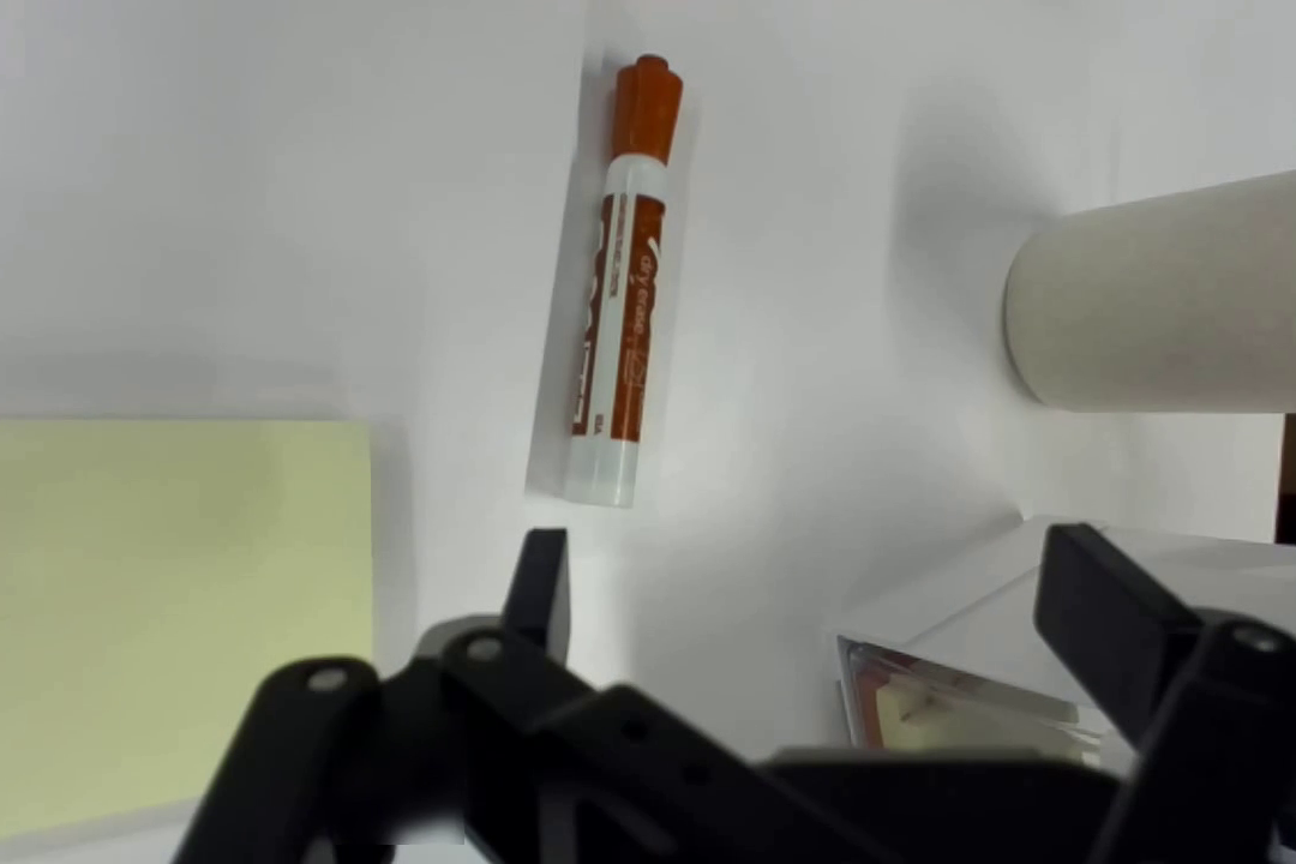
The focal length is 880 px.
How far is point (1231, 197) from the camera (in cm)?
28.0
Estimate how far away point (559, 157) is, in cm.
23.0
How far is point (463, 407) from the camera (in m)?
0.218
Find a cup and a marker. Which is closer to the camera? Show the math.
Cup: pixel (1197, 301), depth ≈ 27.9 cm
Marker: pixel (647, 97), depth ≈ 22.8 cm
Depths: 22.8 < 27.9
Closer to the camera: marker
